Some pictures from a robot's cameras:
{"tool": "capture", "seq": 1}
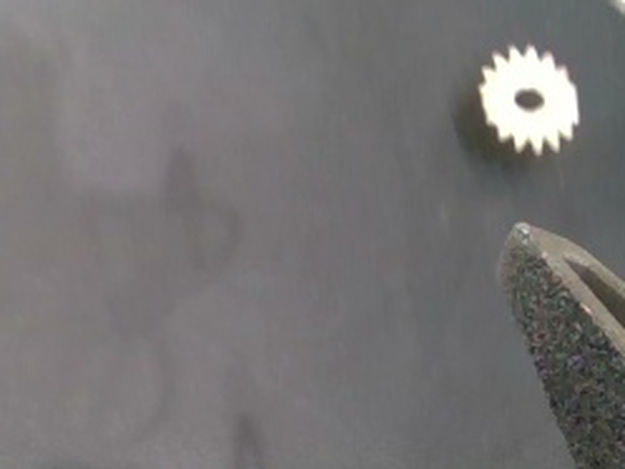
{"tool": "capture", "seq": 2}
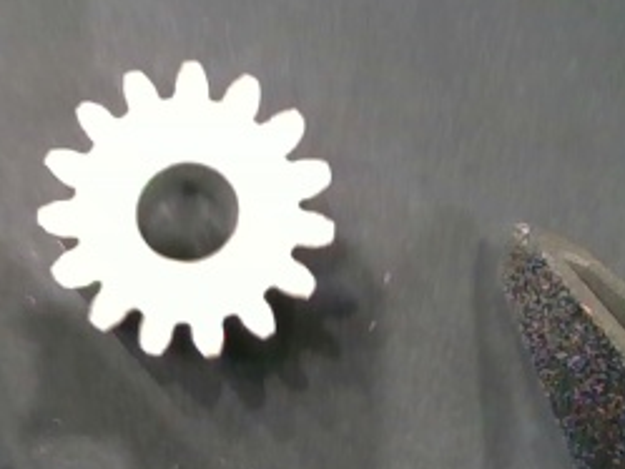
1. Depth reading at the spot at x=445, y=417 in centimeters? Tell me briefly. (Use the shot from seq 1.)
Estimated at 35.7cm.
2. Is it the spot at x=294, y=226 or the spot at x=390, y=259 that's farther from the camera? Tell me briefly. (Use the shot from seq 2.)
The spot at x=390, y=259, I'd say.
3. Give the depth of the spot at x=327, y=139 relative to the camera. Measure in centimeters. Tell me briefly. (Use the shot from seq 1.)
Looks like 37.2cm.
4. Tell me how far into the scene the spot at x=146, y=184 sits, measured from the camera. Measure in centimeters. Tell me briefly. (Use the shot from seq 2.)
About 11.8cm.
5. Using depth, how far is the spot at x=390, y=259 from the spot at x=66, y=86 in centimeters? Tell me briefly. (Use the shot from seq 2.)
~6.4cm
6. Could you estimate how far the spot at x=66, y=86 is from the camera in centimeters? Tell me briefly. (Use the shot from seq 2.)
13.8cm.
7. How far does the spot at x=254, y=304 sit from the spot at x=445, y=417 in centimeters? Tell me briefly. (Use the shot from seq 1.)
Close to 9.2cm.
